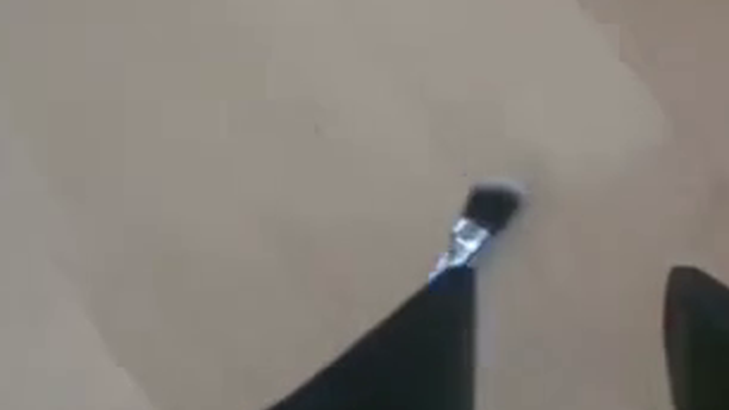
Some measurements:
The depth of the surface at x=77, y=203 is 20.8 cm.
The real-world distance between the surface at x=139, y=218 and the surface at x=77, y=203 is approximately 1.7 cm.
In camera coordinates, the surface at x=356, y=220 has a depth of 19.1 cm.
